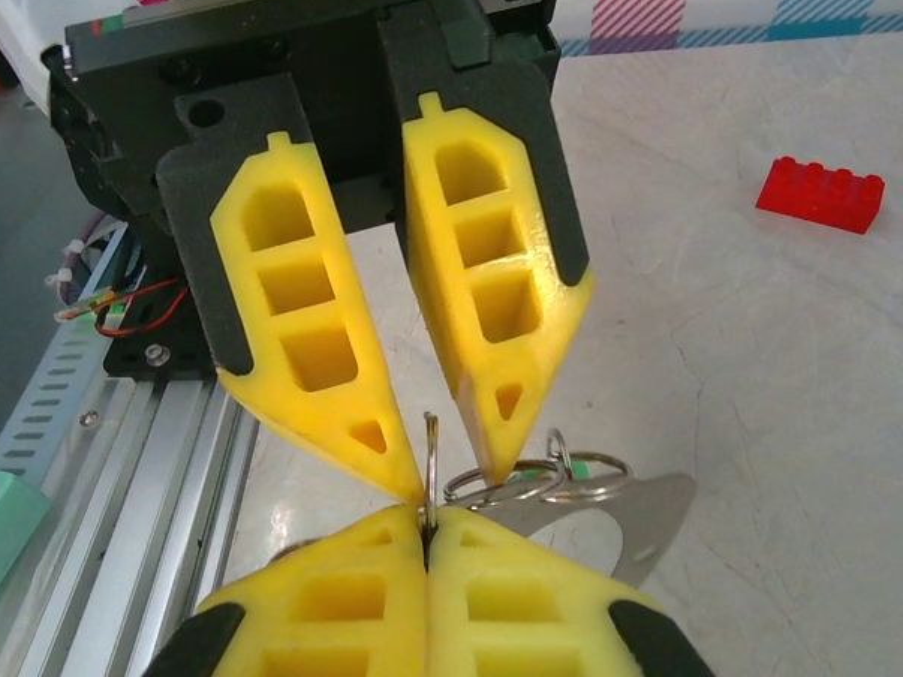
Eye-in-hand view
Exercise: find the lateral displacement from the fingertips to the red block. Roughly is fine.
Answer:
With respect to the gripper tips, the lateral displacement of the red block is 256 millimeters to the right.
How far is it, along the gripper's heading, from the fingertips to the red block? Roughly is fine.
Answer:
The approach-axis offset between the TCP and the red block is 288 millimeters.
